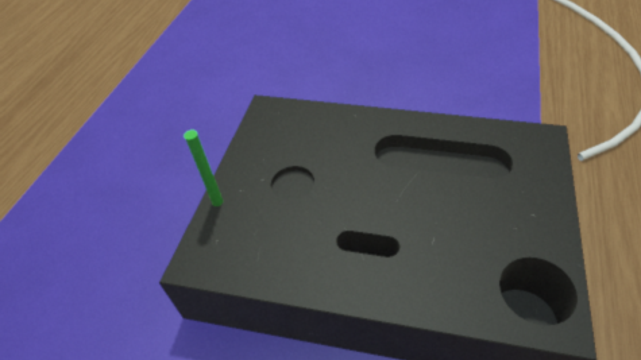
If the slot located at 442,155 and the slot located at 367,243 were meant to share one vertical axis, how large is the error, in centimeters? approximately 7.2 cm
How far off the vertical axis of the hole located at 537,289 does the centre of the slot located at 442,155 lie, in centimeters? approximately 8.9 cm
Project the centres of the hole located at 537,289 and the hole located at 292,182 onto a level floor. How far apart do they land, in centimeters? approximately 13.3 cm
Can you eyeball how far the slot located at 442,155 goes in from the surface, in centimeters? approximately 1.0 cm
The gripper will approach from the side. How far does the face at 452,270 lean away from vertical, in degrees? approximately 90 degrees
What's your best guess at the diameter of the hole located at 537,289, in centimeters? approximately 3.3 cm
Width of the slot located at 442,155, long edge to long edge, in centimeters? approximately 2.5 cm
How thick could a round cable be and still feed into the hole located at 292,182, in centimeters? approximately 2.4 cm
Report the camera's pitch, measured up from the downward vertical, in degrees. approximately 40 degrees
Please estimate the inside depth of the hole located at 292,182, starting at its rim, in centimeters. approximately 0.4 cm
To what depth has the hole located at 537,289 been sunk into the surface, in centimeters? approximately 3.2 cm
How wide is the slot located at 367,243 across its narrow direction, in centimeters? approximately 1.2 cm
